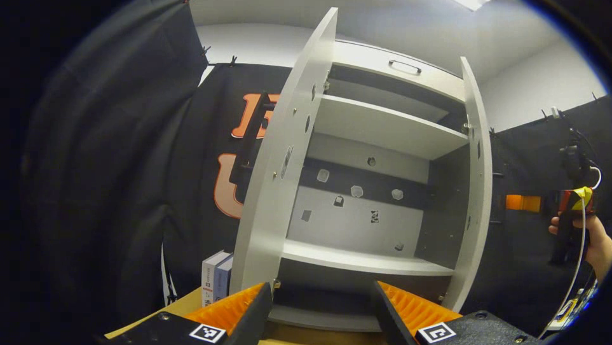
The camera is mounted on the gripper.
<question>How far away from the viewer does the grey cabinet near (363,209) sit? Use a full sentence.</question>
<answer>The range from the camera to the grey cabinet near (363,209) is 69.1 centimetres.</answer>
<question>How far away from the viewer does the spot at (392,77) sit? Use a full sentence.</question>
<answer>The range from the camera to the spot at (392,77) is 53.5 centimetres.</answer>
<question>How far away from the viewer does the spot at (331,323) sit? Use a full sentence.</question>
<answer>The range from the camera to the spot at (331,323) is 38.1 centimetres.</answer>
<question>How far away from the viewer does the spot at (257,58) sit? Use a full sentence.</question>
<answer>The range from the camera to the spot at (257,58) is 111.6 centimetres.</answer>
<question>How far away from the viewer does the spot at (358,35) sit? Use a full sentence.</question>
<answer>The range from the camera to the spot at (358,35) is 144.4 centimetres.</answer>
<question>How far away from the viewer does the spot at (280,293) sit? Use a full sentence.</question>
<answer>The range from the camera to the spot at (280,293) is 52.8 centimetres.</answer>
